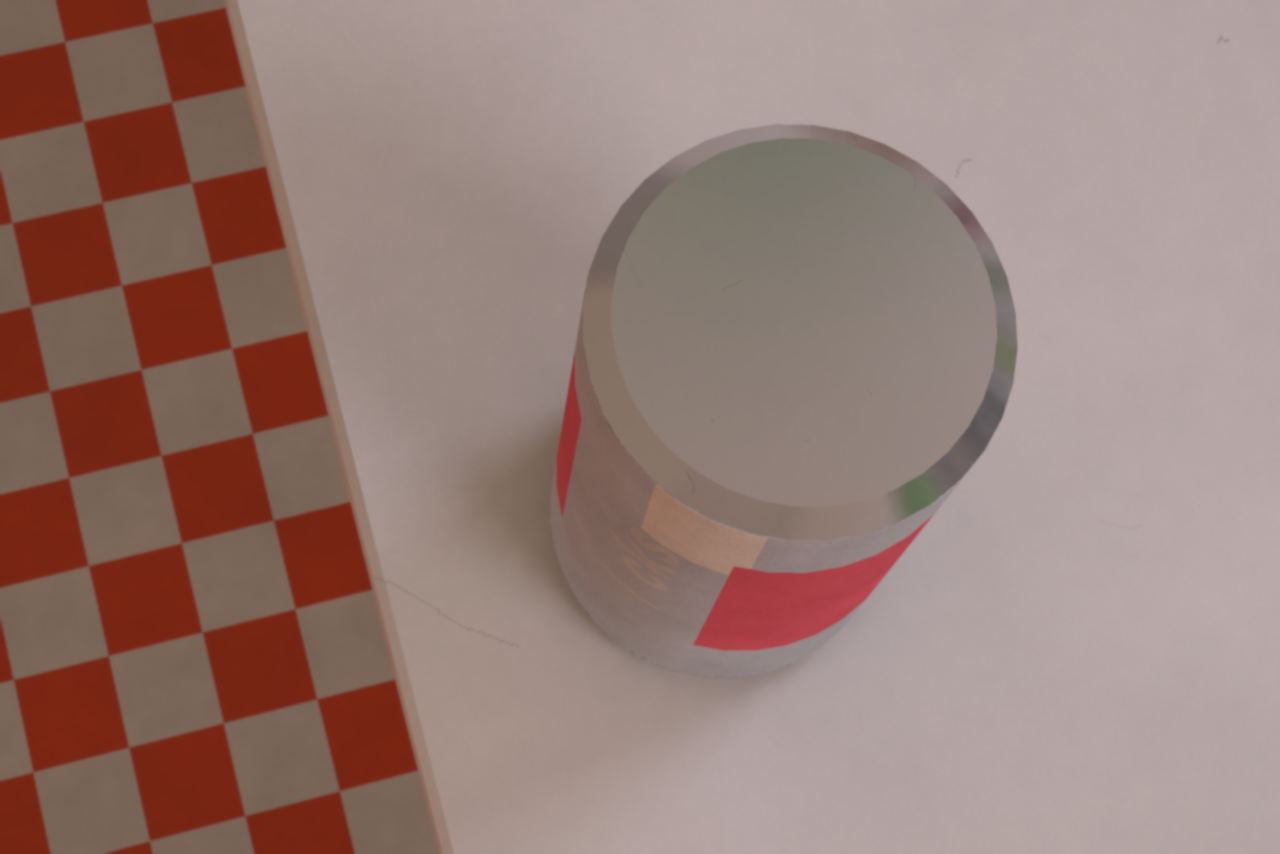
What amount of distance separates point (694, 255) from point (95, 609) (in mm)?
1012

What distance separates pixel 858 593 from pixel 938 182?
80mm

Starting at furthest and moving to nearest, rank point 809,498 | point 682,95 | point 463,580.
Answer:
point 682,95
point 463,580
point 809,498

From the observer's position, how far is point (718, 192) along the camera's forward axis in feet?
1.199

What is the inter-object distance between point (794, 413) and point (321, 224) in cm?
16.2

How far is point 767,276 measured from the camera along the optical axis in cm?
36.2

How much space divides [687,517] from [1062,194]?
0.174m

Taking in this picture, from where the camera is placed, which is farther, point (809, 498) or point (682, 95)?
point (682, 95)

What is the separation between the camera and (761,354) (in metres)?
0.359

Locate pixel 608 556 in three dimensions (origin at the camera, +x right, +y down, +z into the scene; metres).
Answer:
(-0.005, 0.022, 0.416)

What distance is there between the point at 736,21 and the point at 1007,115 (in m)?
0.060

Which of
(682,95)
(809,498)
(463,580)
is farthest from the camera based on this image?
(682,95)

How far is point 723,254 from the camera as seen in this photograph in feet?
1.190

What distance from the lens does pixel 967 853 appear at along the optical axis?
46.3 centimetres

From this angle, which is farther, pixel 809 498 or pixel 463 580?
pixel 463 580

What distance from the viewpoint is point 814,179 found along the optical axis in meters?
0.367

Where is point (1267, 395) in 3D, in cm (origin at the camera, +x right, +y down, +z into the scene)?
(12.8, -0.6, 49.4)

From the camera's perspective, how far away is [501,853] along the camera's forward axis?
1.497 ft

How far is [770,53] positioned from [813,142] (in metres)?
0.142

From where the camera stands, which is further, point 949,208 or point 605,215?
point 605,215

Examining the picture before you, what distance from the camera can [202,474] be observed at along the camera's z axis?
1.345 meters

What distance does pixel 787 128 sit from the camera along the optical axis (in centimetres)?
37.2

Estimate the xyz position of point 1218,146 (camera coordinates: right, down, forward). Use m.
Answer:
(0.121, -0.059, 0.508)
